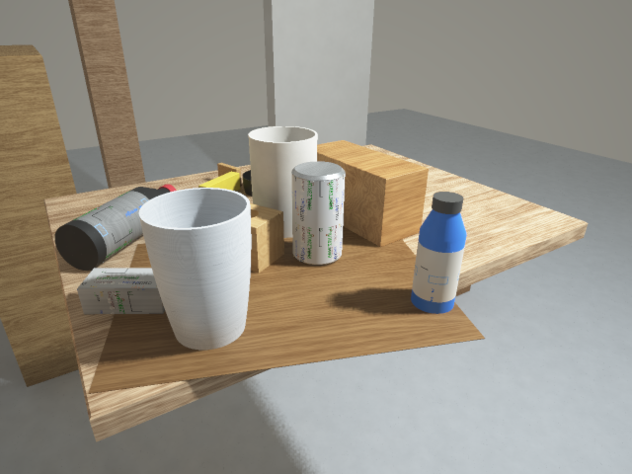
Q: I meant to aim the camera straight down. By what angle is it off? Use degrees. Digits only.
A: 63
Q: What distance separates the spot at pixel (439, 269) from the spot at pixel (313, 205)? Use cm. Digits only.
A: 16.6
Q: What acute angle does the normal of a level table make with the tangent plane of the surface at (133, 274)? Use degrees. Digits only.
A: 90
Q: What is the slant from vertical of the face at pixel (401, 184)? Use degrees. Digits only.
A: 0
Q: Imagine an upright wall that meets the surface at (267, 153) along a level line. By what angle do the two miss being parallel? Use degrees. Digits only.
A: 0
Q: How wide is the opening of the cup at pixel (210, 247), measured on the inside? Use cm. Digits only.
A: 9.1
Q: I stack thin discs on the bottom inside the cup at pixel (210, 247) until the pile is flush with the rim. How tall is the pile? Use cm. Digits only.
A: 12.9
